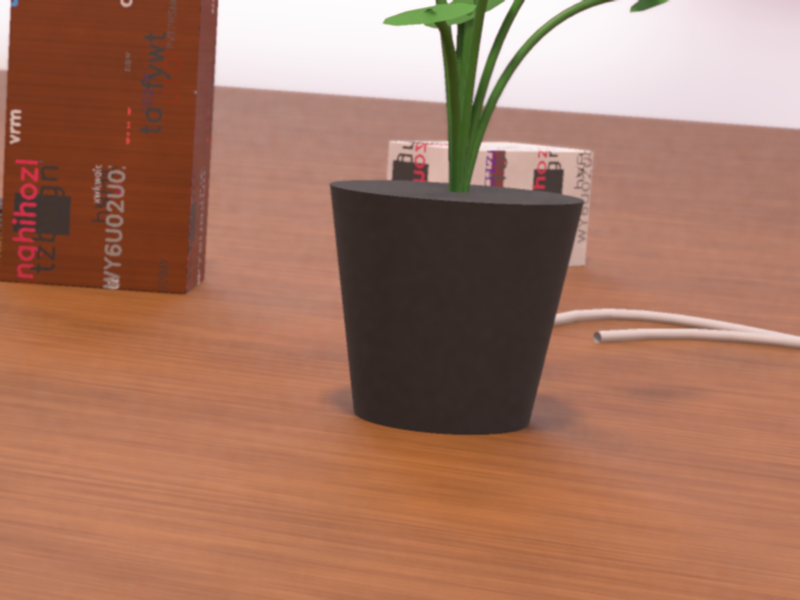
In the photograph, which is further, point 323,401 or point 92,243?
point 92,243

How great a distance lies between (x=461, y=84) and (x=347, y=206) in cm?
6.4

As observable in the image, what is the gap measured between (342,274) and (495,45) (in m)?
0.102

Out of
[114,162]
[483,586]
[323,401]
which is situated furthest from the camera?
[114,162]

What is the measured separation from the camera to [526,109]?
5.391 m

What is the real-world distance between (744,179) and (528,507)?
1.990 meters

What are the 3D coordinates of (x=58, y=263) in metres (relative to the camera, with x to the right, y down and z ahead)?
(-0.182, -0.019, 1.031)

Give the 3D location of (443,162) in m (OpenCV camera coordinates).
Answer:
(0.028, -0.087, 1.227)

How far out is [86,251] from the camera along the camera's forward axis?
1.029 metres

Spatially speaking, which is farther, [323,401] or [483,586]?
[323,401]

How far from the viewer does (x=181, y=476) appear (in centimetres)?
60.3

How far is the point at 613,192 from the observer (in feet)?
6.872

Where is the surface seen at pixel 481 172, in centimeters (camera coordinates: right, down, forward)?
(5.1, -8.0, 121.9)

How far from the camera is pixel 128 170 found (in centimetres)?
102.3

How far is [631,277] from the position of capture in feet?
4.132

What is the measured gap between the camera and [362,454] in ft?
2.145

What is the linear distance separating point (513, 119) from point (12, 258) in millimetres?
3438

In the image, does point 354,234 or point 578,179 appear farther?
point 578,179

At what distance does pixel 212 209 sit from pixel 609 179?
872 millimetres

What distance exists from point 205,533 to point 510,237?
0.193 m

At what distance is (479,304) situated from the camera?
685 mm

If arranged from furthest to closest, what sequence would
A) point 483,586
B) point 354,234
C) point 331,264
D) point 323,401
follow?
point 331,264
point 323,401
point 354,234
point 483,586

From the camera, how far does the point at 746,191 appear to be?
226.9 cm
